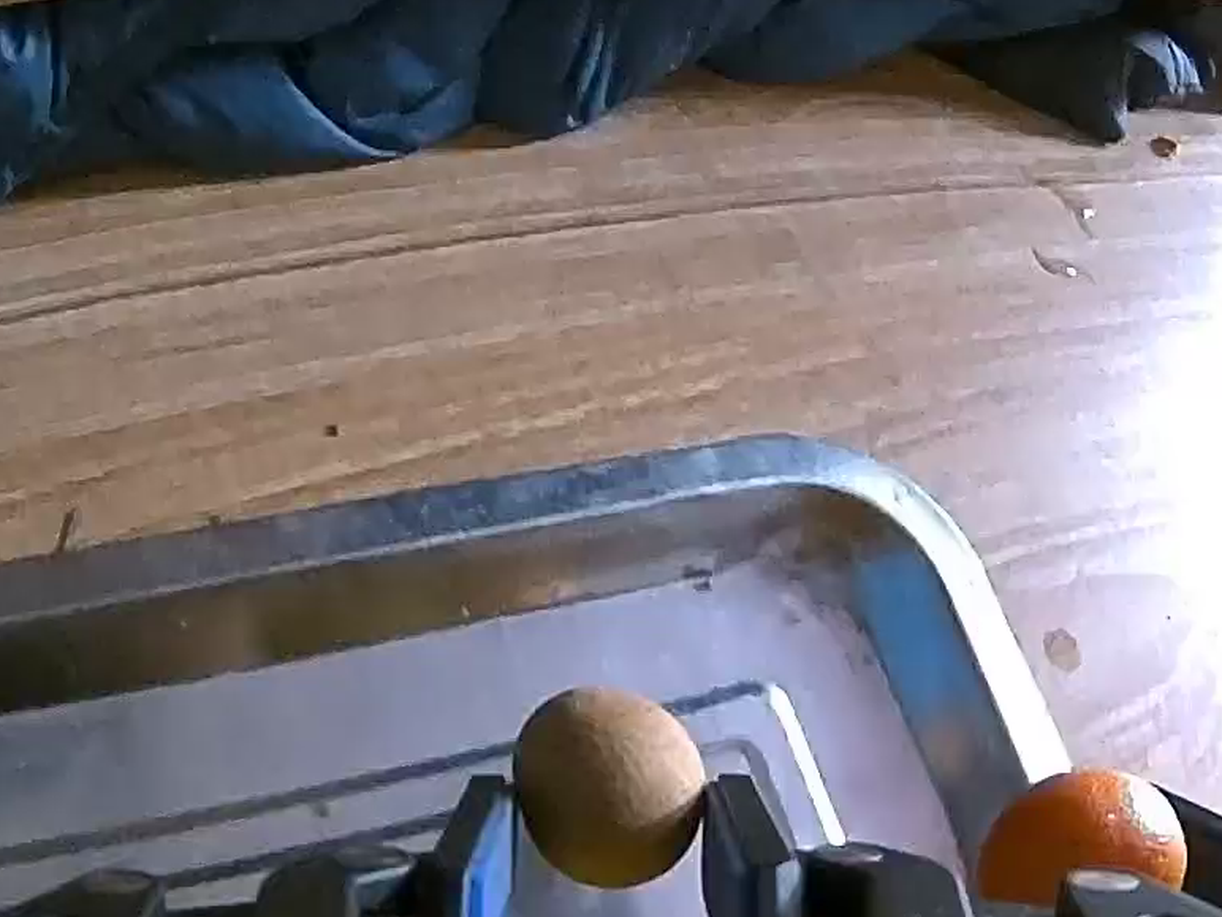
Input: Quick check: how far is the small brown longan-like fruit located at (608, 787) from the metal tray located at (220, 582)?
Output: about 0.080 m
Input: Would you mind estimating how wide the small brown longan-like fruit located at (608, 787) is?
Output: about 0.022 m
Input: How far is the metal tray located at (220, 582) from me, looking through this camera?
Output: about 0.174 m
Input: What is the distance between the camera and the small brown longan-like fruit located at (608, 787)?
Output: about 0.125 m
